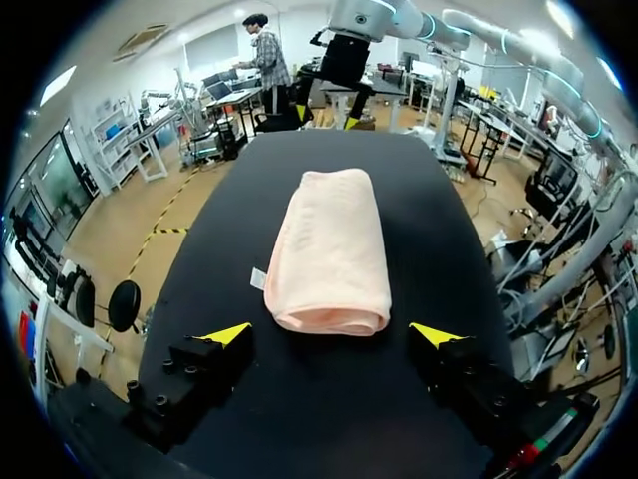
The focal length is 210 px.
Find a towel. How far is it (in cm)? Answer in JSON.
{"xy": [326, 286], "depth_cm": 28.2}
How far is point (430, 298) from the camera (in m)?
0.32
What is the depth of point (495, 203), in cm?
156.3
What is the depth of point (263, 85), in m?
1.76
